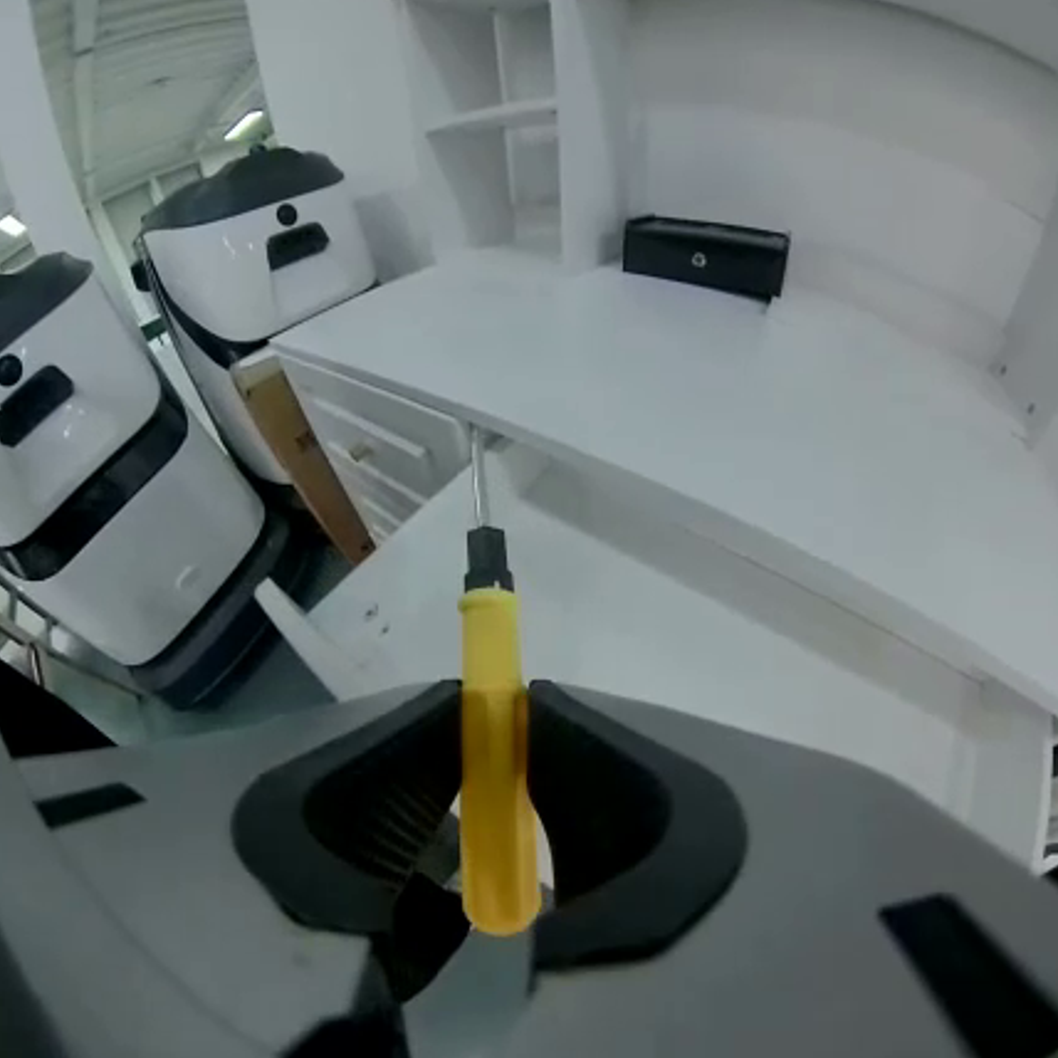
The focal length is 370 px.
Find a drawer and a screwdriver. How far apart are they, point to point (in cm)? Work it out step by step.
Drawer: at (695, 624), depth ≈ 27.5 cm
Screwdriver: at (493, 735), depth ≈ 10.0 cm
Difference across the image ≈ 16.1 cm
Depth difference = 27.5 − 10.0 = 17.5 cm
Straight-line distance = √(difference across the image² + depth difference²) = √(16.1² + 17.5²) = 23.8 cm
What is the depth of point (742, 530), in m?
0.195
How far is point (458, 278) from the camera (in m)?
0.541
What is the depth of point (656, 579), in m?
0.305
